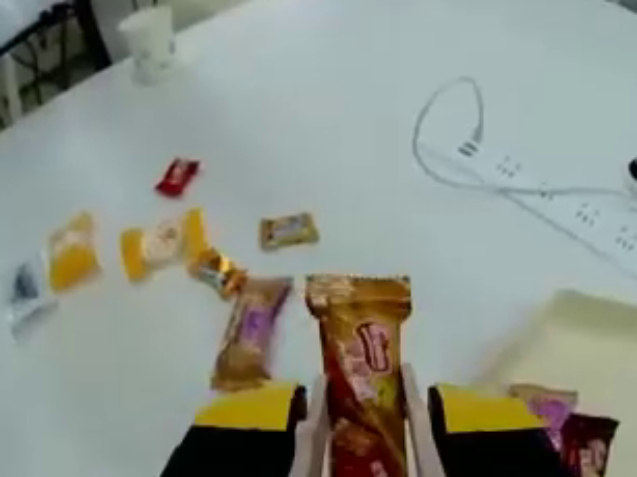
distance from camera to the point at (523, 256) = 30.9 cm.
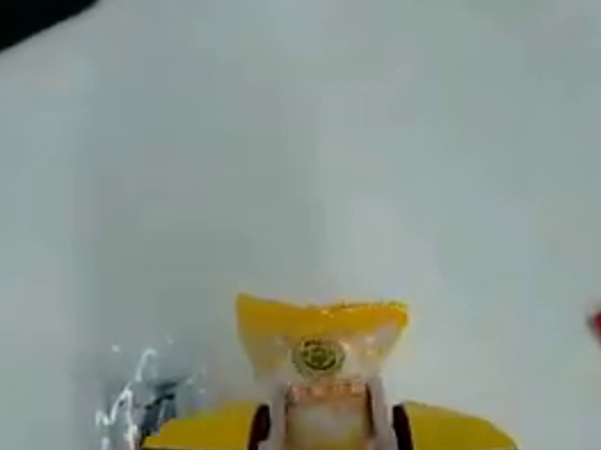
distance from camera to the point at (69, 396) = 15.6 cm.
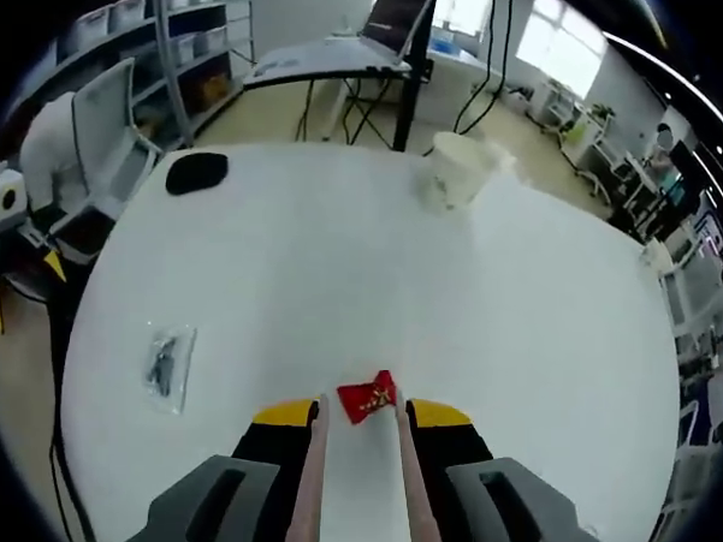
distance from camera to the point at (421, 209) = 28.7 cm.
